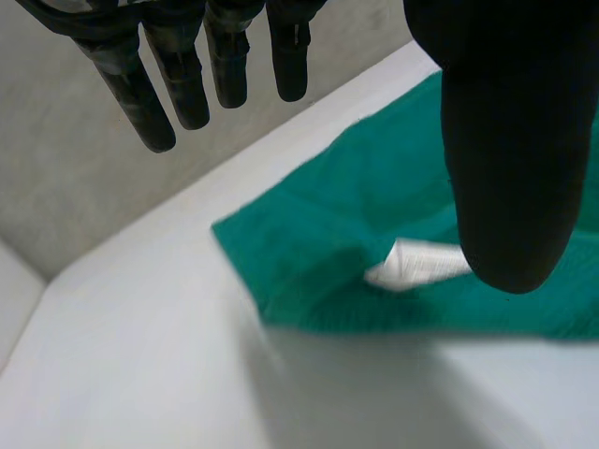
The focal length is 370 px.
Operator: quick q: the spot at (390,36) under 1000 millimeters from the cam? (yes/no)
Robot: Yes.
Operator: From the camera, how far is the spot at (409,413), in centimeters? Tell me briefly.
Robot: In this image, the depth of the spot at (409,413) is roughly 16 centimeters.
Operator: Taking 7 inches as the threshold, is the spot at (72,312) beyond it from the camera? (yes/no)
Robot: Yes.
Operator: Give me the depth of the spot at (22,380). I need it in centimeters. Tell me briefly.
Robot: The distance from the camera to the spot at (22,380) is 39 centimeters.
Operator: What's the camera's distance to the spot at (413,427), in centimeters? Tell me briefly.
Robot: From the viewpoint of this photo, the spot at (413,427) is 15 centimeters away.
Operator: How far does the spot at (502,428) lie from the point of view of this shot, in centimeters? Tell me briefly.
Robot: The estimated depth of the spot at (502,428) from the camera is 14 centimeters.
